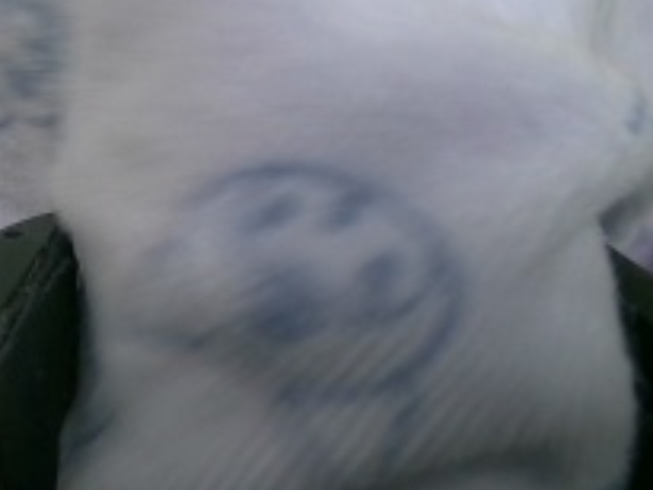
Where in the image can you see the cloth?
[307,109]

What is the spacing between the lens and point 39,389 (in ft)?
0.23

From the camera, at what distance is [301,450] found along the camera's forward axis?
0.07 metres

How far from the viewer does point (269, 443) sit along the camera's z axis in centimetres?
6.5

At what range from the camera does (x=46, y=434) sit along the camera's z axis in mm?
73

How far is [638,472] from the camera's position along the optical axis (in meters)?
0.08

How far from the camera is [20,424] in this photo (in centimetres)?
6.8

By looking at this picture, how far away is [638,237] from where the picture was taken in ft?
0.43
